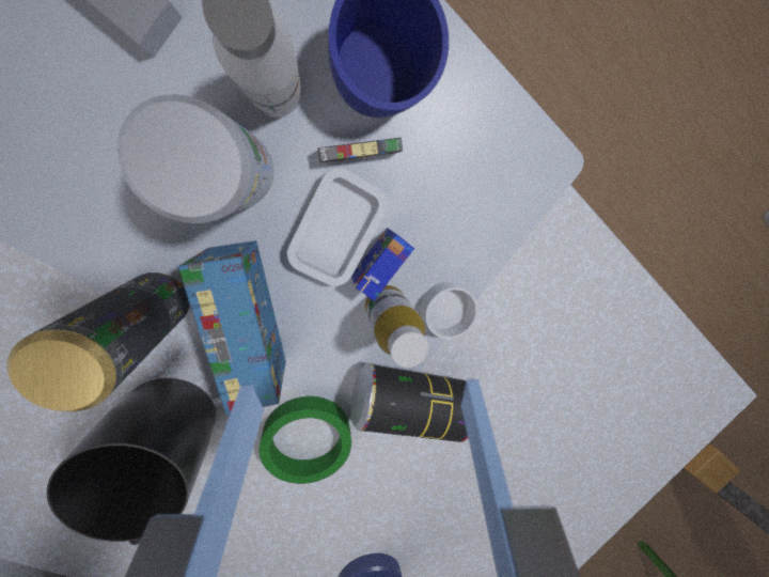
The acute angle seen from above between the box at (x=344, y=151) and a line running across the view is 8°.
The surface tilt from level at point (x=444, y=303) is 0°.
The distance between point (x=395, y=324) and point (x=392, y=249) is 6.7 centimeters.
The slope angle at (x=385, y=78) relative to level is 0°.
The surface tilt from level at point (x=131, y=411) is 88°.
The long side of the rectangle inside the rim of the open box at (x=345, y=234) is 8.4 centimeters.
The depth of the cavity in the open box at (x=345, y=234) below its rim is 1.5 centimeters.
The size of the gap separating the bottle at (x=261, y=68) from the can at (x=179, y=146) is 1.9 centimeters.
